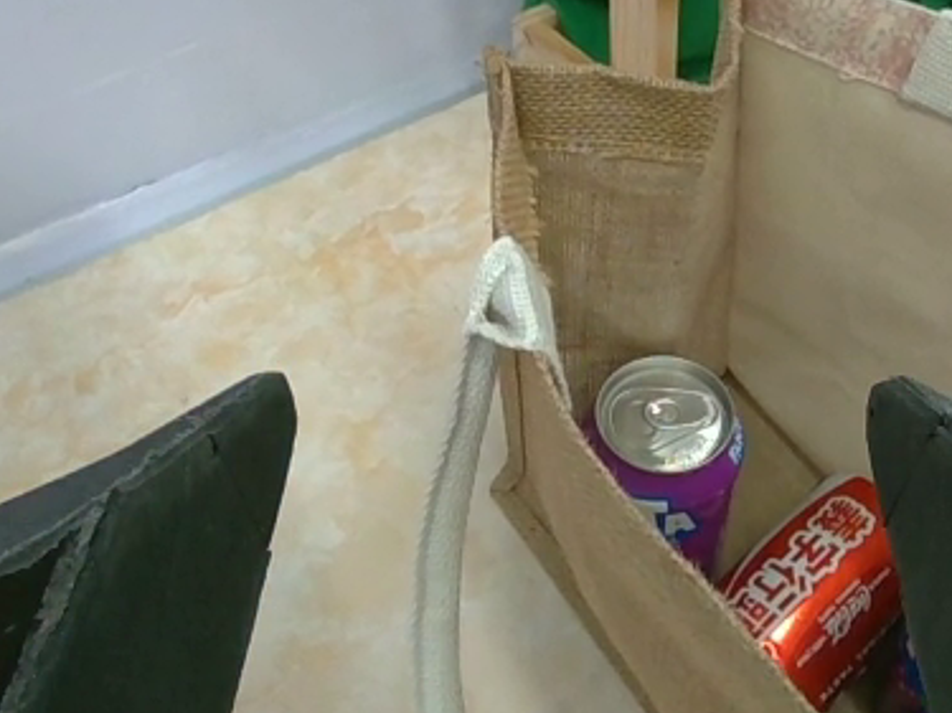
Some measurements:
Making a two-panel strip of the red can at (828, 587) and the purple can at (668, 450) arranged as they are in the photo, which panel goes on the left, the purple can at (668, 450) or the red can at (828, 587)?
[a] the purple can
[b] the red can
a
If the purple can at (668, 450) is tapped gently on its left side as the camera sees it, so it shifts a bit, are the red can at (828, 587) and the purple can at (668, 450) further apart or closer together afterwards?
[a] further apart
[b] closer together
b
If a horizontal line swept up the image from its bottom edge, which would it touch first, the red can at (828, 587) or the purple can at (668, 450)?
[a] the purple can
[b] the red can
b
